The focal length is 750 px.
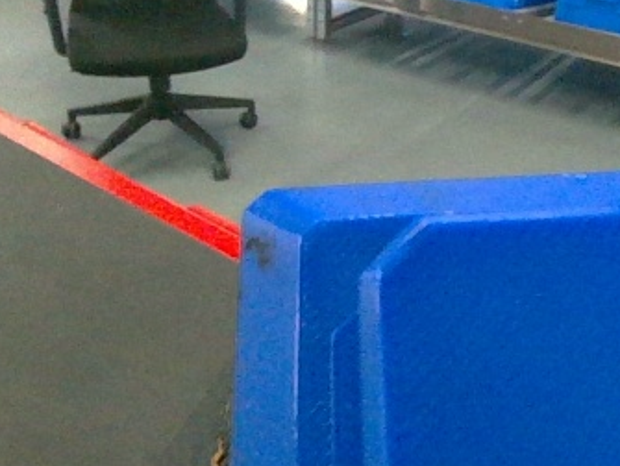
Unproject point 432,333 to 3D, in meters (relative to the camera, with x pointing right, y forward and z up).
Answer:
(0.010, 0.064, -0.009)

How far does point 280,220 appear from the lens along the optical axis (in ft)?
0.231

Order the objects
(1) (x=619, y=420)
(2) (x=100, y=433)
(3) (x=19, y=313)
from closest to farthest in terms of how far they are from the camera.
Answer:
(1) (x=619, y=420)
(2) (x=100, y=433)
(3) (x=19, y=313)

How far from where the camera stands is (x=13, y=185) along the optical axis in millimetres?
726

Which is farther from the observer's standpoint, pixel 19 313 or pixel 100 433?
pixel 19 313

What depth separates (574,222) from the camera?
6.4 centimetres

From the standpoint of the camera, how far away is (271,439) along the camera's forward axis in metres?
0.066

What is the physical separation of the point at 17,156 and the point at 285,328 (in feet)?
2.527

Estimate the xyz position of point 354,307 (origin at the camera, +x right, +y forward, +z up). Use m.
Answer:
(0.004, 0.067, -0.007)

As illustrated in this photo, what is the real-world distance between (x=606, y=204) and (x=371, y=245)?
0.071ft

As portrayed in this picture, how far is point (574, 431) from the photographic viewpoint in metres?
0.063

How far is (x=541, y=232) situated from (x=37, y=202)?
69.0 centimetres

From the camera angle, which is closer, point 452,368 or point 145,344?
point 452,368

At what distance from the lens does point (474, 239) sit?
6.4 cm

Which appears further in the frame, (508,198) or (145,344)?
(145,344)

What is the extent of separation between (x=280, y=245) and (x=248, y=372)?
12mm

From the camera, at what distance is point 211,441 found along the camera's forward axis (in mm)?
71

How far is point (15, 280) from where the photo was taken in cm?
60.3

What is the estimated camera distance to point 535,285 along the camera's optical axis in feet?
0.210

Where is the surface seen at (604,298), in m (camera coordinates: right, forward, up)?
(0.026, 0.064, -0.006)

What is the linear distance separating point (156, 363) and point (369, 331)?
47.4cm

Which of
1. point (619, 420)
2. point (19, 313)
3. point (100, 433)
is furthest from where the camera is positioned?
point (19, 313)
